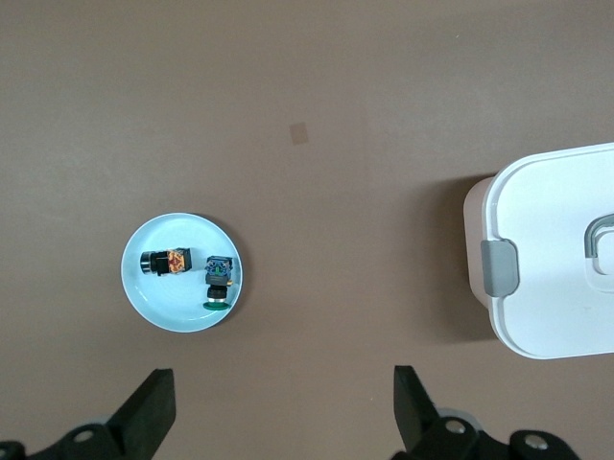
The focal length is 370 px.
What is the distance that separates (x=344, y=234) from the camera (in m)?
0.56

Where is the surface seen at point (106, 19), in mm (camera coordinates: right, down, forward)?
(-297, -314, 539)

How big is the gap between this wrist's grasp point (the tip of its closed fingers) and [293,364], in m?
0.45

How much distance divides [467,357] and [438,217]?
229 mm

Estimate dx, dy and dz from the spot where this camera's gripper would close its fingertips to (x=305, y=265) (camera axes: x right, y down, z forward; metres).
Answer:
(0.003, -0.013, 0.408)

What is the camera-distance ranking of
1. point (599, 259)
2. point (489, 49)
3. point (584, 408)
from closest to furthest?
1. point (599, 259)
2. point (489, 49)
3. point (584, 408)

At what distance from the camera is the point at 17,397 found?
613 millimetres

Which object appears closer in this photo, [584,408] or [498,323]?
[498,323]

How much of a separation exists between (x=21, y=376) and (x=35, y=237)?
0.23m

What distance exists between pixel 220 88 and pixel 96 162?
222 mm

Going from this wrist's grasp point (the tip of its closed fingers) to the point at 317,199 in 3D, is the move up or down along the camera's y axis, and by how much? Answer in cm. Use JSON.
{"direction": "up", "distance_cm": 11.4}

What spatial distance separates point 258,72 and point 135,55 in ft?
0.60

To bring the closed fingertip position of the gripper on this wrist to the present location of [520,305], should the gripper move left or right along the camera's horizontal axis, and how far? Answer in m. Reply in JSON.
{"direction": "right", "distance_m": 0.246}

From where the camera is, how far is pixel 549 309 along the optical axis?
1.351 ft

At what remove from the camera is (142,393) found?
12.7cm

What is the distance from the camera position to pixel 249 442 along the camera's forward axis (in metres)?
0.61

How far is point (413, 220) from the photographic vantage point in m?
0.56

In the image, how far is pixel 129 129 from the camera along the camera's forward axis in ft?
1.83

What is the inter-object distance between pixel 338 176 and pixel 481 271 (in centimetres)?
23.8

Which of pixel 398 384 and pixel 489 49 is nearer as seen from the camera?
pixel 398 384

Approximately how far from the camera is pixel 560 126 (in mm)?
536

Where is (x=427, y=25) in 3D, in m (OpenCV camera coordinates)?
(0.167, -0.298, 0.526)

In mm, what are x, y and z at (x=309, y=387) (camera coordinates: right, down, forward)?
(-1, 247, 596)

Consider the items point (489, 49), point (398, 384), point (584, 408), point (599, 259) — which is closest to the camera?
point (398, 384)

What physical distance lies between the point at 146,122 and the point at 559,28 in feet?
2.01

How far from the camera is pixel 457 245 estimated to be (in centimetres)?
56.2
